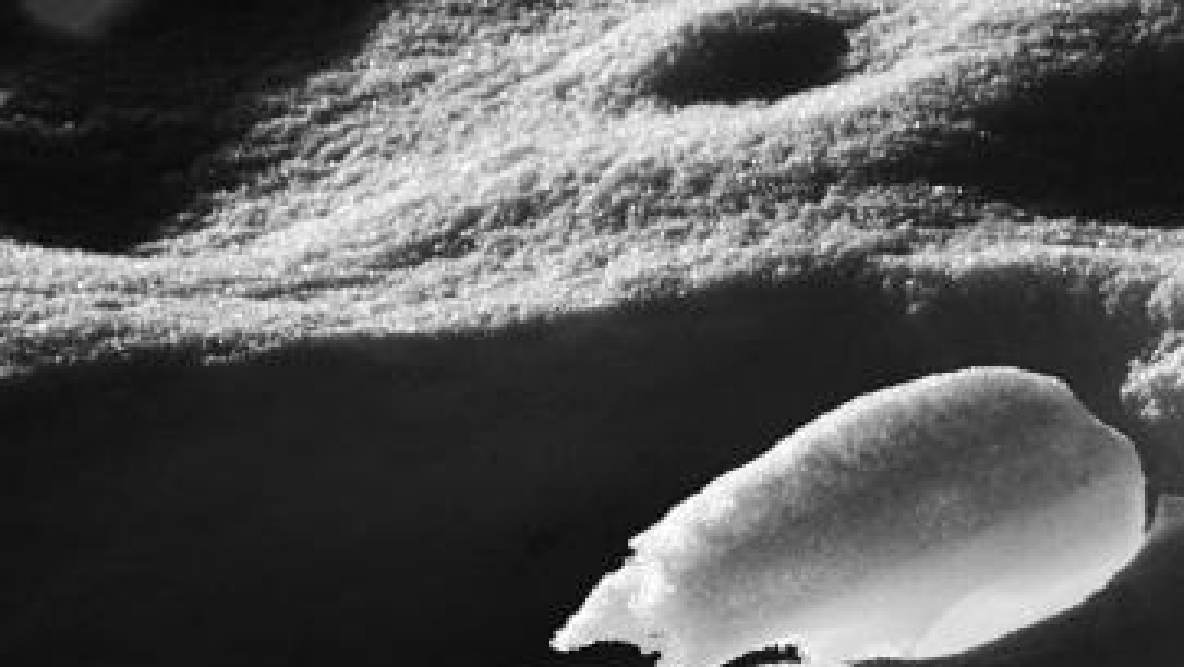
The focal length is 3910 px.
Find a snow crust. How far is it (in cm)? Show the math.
Location: (888, 528)
Edges: (554, 639), (1136, 462)
Size in pixels = √((1136 - 554)² + (639 - 462)²) = 608 px
Real size ≈ 23.0 cm
Depth = focal length · real size / size in pixels = 3910 · 23.0 / 608 = 147.9 cm
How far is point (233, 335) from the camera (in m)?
1.824
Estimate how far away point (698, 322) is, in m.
1.812
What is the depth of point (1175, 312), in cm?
175.3
